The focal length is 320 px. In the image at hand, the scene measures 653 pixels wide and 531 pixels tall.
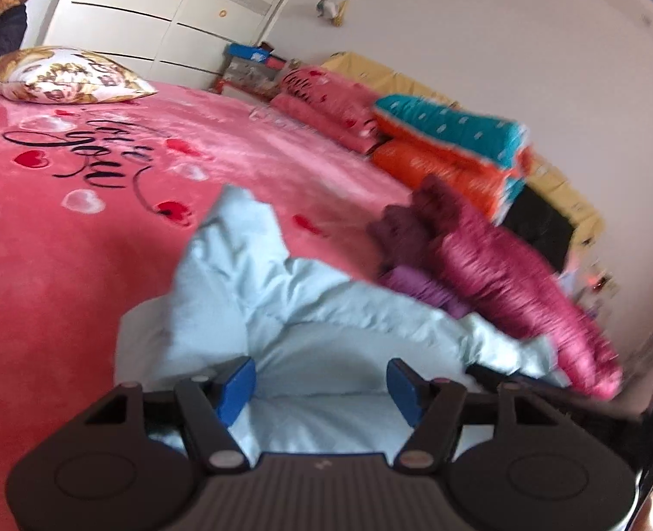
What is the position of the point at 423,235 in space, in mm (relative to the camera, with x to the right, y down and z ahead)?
(132, -42, 423)

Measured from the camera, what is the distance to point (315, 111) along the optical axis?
1.358 metres

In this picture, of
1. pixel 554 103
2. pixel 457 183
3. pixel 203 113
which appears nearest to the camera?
pixel 203 113

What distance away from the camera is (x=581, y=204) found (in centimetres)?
125.0

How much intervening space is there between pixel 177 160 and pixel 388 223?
0.343 m

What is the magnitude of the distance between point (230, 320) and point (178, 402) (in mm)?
67

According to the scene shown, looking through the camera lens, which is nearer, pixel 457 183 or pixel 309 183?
pixel 309 183

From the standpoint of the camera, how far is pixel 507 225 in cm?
113.3

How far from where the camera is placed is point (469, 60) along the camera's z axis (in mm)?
1411

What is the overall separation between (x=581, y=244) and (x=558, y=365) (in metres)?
1.316

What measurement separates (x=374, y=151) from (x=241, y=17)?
1547mm

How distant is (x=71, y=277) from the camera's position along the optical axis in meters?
0.168

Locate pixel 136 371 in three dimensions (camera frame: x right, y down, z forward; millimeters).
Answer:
(-78, 42, 111)

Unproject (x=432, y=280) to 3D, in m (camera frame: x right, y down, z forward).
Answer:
(0.128, 0.017, 0.372)

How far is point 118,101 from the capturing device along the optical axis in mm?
508

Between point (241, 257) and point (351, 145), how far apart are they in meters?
1.245

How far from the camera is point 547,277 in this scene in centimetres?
45.7

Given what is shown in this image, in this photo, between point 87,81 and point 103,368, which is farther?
point 87,81

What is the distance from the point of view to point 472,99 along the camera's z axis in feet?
4.810

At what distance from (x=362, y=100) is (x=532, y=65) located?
104.5 centimetres

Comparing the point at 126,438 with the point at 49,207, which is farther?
the point at 49,207

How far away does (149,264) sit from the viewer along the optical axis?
0.221 m

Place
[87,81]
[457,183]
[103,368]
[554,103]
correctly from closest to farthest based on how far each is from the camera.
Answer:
1. [103,368]
2. [87,81]
3. [457,183]
4. [554,103]
